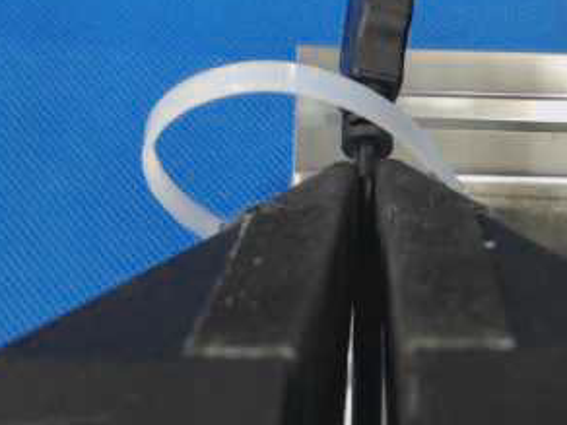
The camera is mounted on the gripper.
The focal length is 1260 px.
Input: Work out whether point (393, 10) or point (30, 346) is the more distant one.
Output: point (393, 10)
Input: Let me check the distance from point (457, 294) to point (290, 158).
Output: 15.0cm
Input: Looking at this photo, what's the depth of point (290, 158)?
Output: 24.5cm
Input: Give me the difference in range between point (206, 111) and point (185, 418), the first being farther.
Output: 16.8cm
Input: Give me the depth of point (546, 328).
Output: 9.0cm
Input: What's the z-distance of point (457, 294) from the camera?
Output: 9.6cm
